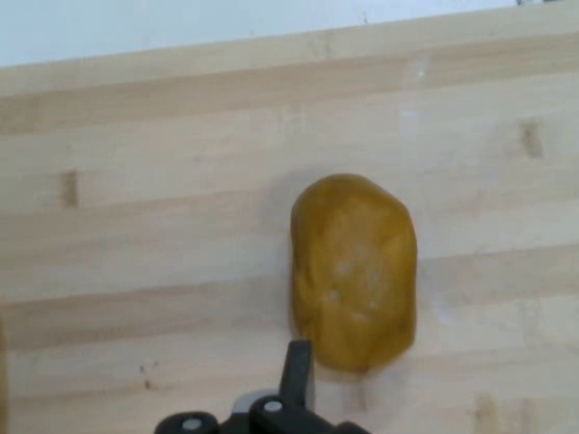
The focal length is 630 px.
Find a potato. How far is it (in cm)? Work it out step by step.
Pixel: (354, 272)
Endpoints: (353, 174), (353, 374)
Span in the image = 374 - 174 = 200 px
True span ≈ 9.2 cm
Depth = focal length * true span / span in the image = 630 * 9.2 / 200 = 29.0 cm
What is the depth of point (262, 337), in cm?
31.6
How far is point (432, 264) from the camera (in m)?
0.321
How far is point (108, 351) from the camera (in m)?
0.318
